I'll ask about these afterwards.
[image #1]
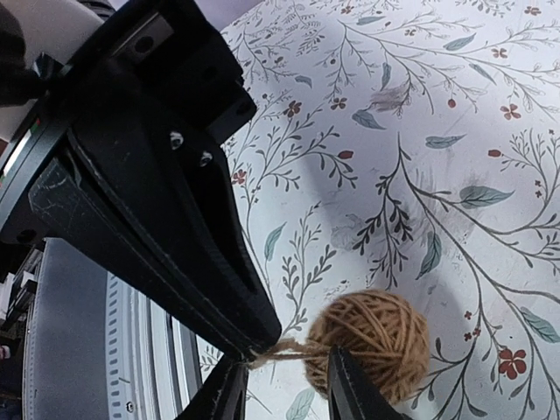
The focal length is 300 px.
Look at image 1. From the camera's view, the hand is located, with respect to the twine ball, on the left.
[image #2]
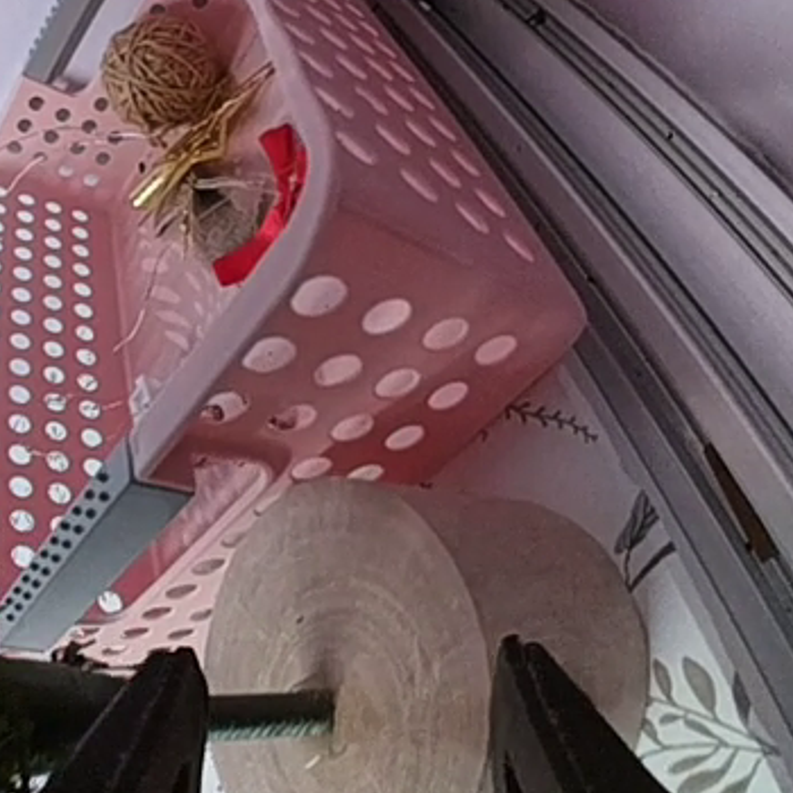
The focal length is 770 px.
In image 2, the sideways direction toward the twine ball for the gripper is left.
